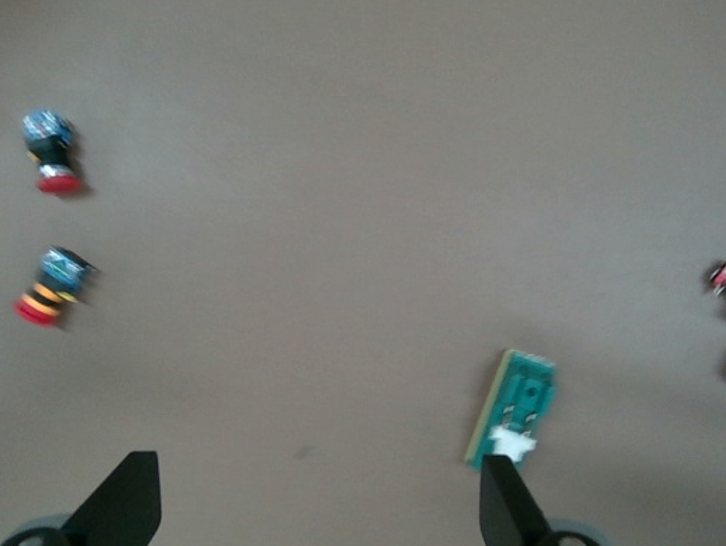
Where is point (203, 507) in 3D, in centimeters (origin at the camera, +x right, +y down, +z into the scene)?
(-16.5, 24.2, 55.7)

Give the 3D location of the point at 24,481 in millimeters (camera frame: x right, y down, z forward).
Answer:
(-354, 218, 558)

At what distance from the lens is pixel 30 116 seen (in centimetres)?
56.1

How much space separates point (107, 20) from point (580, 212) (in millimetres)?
526

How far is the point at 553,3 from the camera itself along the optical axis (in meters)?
0.560

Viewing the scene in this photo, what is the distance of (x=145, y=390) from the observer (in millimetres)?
558

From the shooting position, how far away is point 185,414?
55.8 centimetres

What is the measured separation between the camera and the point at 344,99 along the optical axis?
560 millimetres

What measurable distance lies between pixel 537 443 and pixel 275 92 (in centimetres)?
44.9

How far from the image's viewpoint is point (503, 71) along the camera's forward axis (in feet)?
1.838

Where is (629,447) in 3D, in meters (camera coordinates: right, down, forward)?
(0.272, 0.179, 0.557)

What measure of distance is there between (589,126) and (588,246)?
0.122 m

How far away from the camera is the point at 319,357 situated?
0.558 meters

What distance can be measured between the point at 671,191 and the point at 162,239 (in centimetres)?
52.3

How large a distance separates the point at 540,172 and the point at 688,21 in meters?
0.216

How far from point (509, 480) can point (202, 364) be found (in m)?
0.475

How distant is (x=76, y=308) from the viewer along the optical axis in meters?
0.559

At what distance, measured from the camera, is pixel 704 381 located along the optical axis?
1.828 feet
